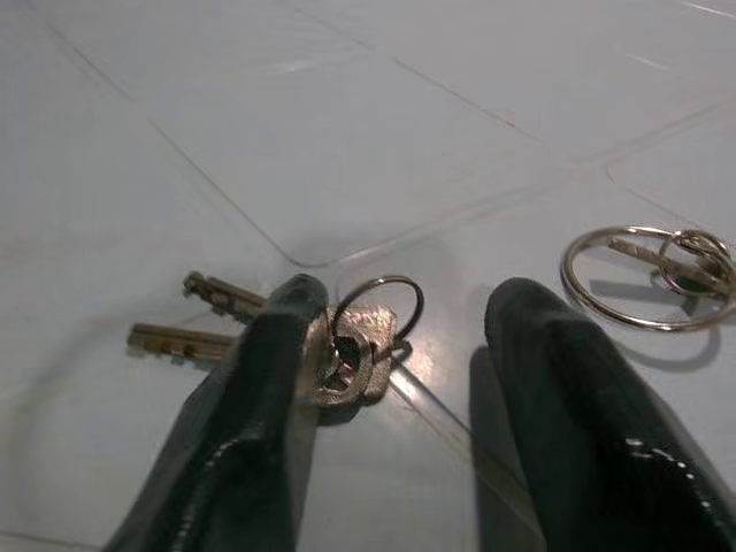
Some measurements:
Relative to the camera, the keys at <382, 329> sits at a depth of 11.1 cm.
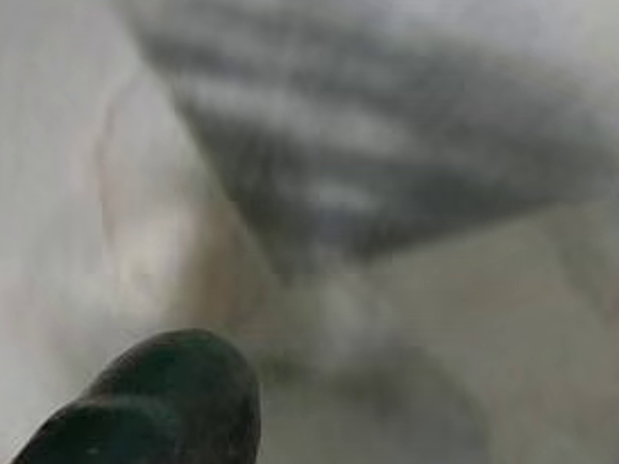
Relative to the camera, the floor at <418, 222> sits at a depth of 71.2 cm.
